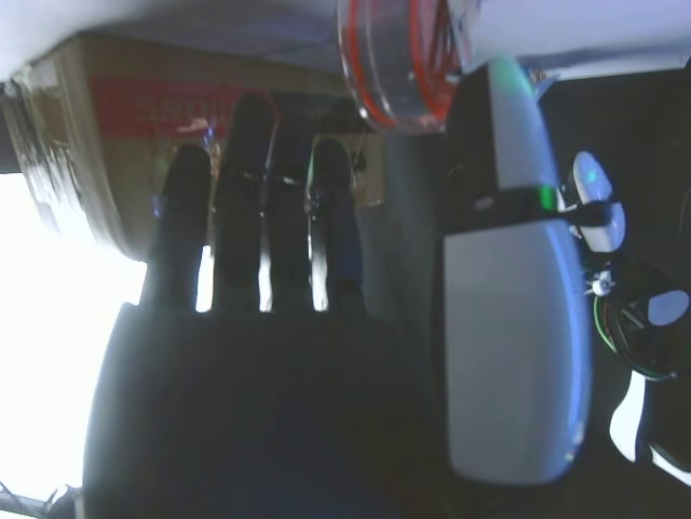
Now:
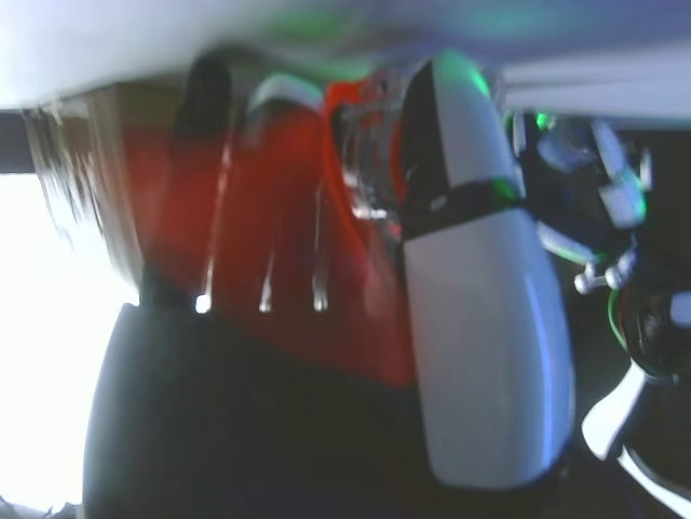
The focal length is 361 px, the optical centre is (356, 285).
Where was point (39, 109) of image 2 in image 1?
[11, 81]
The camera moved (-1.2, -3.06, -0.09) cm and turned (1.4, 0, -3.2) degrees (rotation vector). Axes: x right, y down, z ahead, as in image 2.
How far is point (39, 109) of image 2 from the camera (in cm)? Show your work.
Match in image 1: (11, 81)
Lens distortion: too large to triangulate
Depth ≈ 29.4 cm
